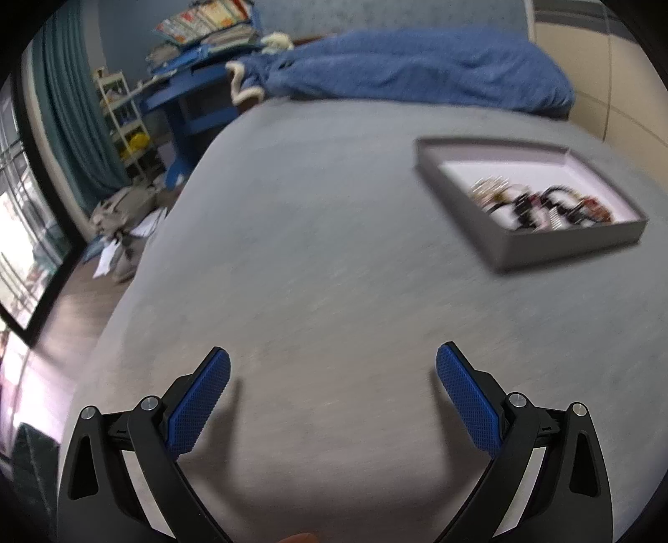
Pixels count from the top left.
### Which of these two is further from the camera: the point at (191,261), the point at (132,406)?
the point at (191,261)

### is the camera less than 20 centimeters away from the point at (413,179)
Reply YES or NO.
NO

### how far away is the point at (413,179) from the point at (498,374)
about 21.9 centimeters

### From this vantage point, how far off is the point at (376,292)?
about 16.2 centimeters

